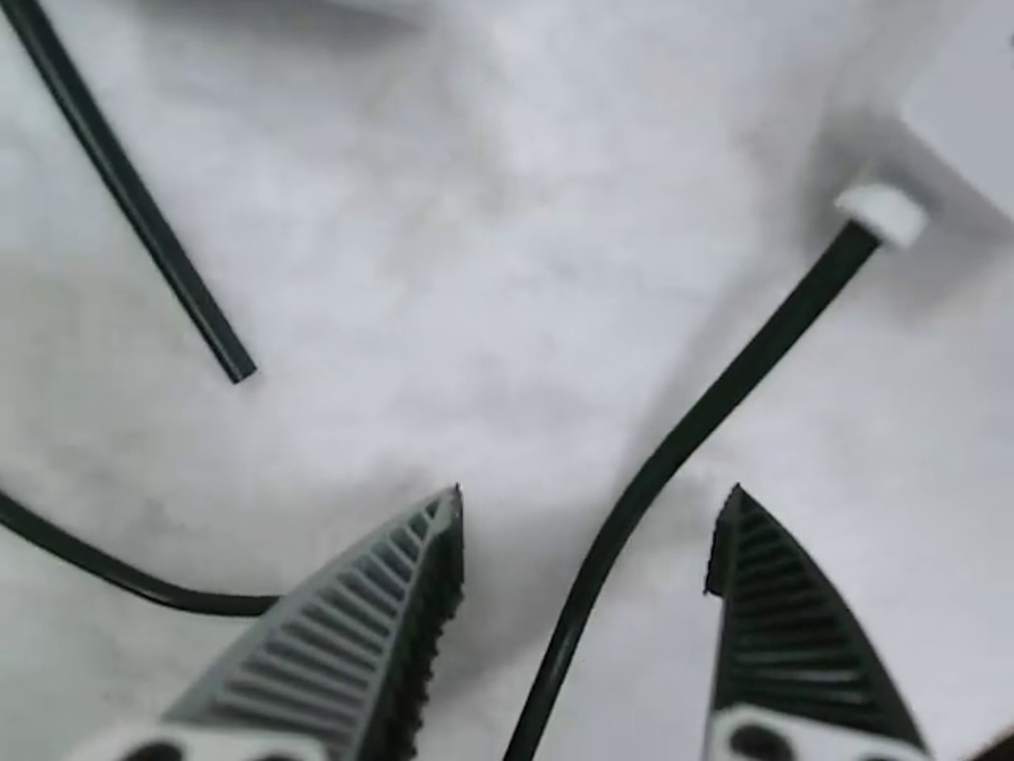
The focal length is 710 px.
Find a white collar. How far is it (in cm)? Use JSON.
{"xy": [880, 211], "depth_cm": 10.0}
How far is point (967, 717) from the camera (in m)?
0.14
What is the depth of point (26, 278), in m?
0.12
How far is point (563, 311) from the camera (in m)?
0.12
